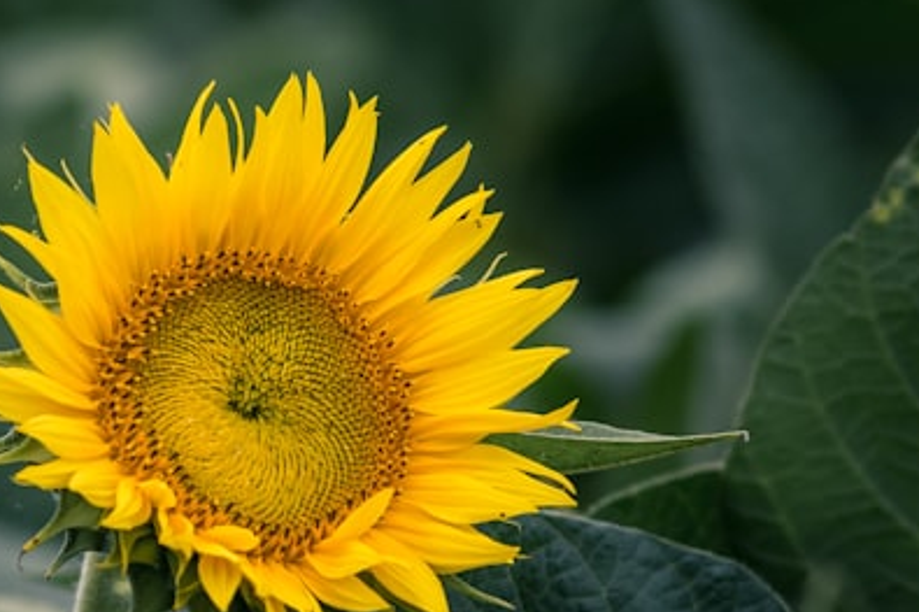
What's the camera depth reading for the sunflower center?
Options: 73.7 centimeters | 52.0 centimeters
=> 73.7 centimeters
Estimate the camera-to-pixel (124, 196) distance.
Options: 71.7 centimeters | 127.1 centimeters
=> 71.7 centimeters
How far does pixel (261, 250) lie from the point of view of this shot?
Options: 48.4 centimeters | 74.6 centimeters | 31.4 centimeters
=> 74.6 centimeters
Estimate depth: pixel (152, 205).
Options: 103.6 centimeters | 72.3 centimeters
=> 72.3 centimeters
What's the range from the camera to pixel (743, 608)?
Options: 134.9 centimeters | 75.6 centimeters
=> 75.6 centimeters
